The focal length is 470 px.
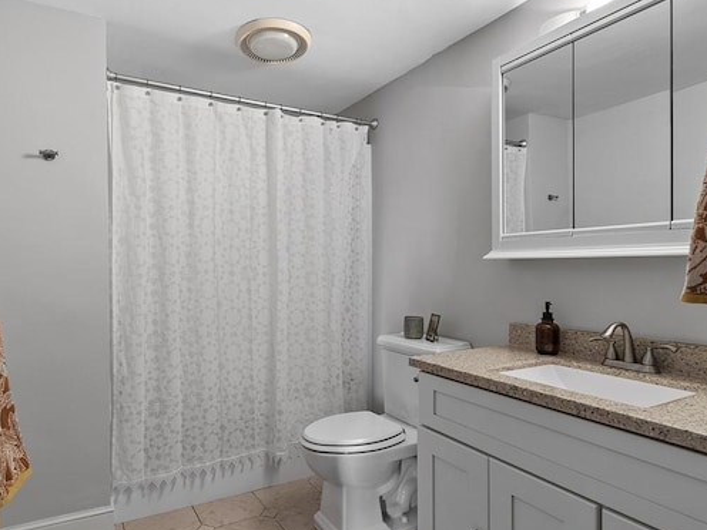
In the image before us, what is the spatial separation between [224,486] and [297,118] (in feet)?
6.71

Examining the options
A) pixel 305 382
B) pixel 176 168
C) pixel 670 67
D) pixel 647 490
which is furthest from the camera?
pixel 305 382

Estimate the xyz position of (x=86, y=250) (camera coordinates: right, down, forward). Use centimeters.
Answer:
(-118, -7, 198)

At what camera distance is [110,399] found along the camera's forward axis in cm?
205

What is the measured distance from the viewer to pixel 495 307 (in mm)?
2194

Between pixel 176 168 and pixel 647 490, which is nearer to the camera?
pixel 647 490

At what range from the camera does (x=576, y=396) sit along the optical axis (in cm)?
125

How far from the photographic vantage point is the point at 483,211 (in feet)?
7.34

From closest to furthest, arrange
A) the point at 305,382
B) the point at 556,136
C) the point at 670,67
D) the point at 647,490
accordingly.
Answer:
1. the point at 647,490
2. the point at 670,67
3. the point at 556,136
4. the point at 305,382

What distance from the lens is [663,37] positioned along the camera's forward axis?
1.58m

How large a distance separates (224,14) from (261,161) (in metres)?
0.73

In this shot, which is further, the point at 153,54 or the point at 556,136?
the point at 153,54

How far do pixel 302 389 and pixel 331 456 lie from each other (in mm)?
722

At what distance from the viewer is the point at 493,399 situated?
1440 mm

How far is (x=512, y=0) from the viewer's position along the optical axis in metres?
2.02

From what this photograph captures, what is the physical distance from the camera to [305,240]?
2.68 m

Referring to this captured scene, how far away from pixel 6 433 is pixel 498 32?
2.44 m

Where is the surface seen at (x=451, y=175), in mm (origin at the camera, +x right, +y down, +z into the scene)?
(490, -455, 2422)

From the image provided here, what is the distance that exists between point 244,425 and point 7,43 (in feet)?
6.78

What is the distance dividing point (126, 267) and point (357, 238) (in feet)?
4.43

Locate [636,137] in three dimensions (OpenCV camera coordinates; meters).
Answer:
(0.95, -0.43, 1.66)

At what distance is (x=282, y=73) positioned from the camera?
2640 millimetres

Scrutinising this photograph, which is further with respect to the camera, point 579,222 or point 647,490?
point 579,222
